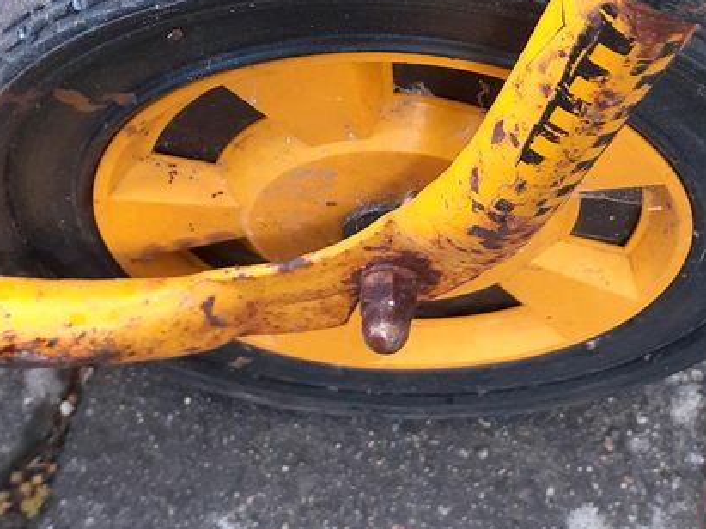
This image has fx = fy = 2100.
Input: I'm trying to figure out if the paving stone at (419, 517) or the wheel axle bolt at (387, 304) is closer to the camera. Which?
Output: the wheel axle bolt
Input: I'm trying to figure out if the spot at (658, 473) or the spot at (620, 42) is closer to the camera. Which?
Output: the spot at (620, 42)
Input: Say how far the spot at (205, 457) is from the paving stone at (419, 517). Roughly is fine. Spell it out.
Output: seventy-one millimetres
